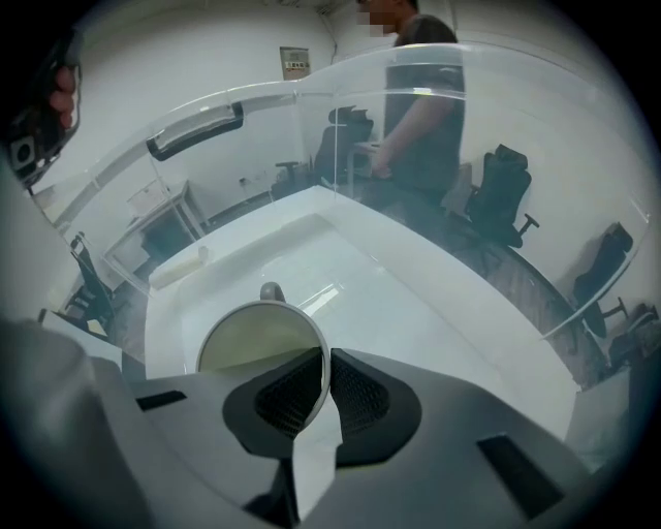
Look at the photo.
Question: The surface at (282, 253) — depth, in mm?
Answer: about 307 mm

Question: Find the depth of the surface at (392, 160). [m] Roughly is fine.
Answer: about 0.28 m

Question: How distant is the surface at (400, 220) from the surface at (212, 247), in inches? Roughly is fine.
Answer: about 18 in

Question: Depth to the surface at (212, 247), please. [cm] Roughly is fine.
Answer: about 33 cm

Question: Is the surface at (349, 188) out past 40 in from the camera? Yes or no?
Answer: no

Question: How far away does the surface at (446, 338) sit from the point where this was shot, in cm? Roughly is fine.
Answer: about 19 cm

